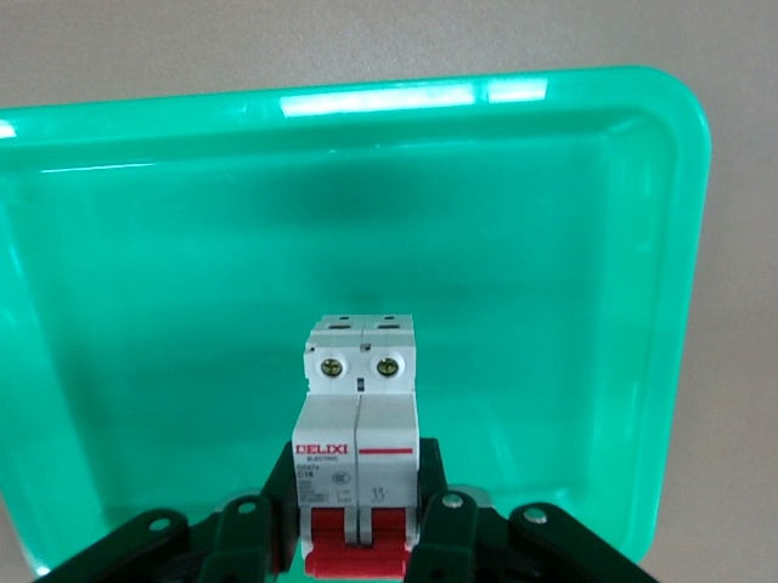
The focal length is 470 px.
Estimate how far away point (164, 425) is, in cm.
25.6
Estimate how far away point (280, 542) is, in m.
0.12
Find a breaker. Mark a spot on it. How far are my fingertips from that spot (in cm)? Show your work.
Where the fingertips would meet: at (360, 464), depth ≈ 16.4 cm
Breaker: at (355, 437), depth ≈ 13.6 cm
Ahead = object depth - fingertip depth = 13.6 - 16.4 = -2.8 cm
Right of the fingertips ≈ 0.0 cm
Down from the fingertips ≈ -1.8 cm
Total distance = √(ahead² + right² + down²) = √((-2.8)² + 0.0² + (-1.8)²) = 3.3 cm
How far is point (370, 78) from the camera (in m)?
0.20
